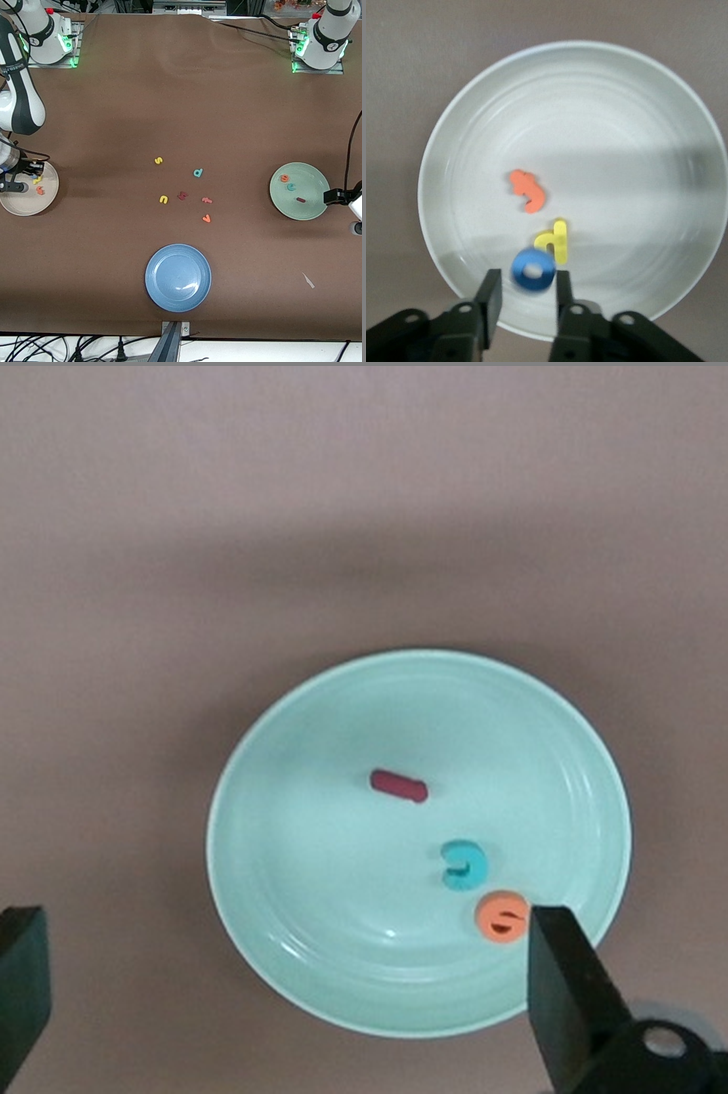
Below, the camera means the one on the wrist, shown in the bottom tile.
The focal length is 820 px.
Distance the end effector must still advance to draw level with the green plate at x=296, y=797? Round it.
Close to 0.23 meters.
